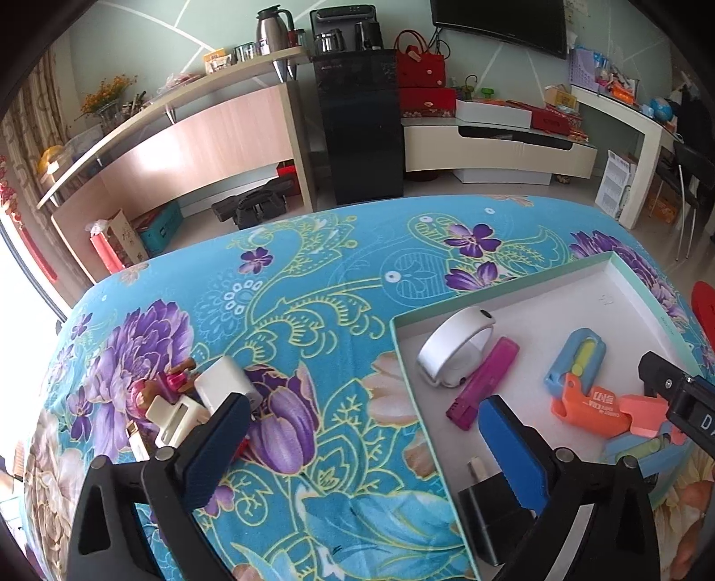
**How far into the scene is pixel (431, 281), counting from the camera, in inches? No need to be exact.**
roughly 10 inches

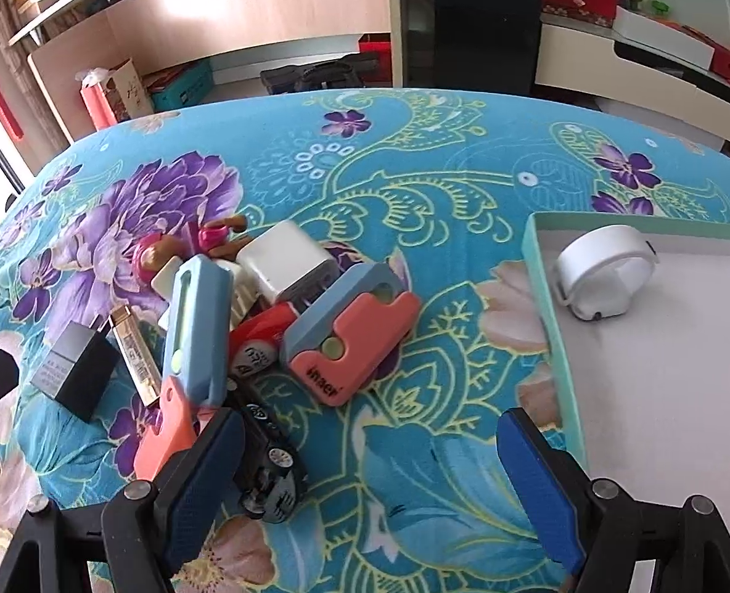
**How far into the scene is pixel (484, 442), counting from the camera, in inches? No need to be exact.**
roughly 6 inches

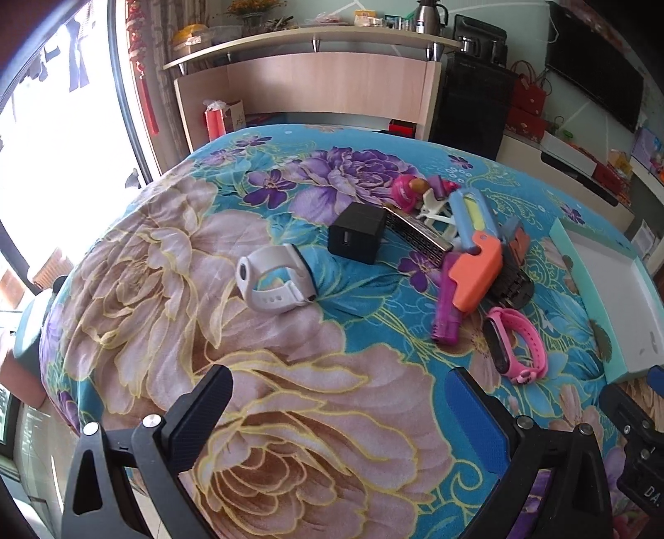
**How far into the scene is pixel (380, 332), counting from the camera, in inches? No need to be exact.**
roughly 7 inches

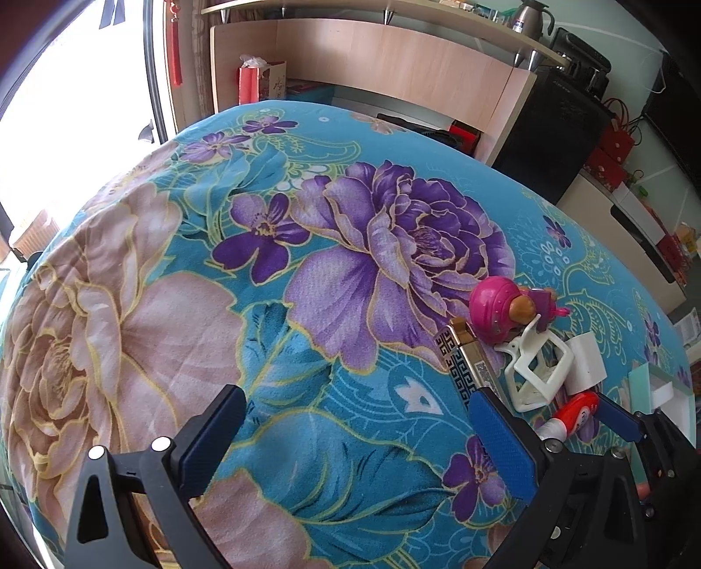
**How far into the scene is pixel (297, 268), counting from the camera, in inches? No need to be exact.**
roughly 7 inches

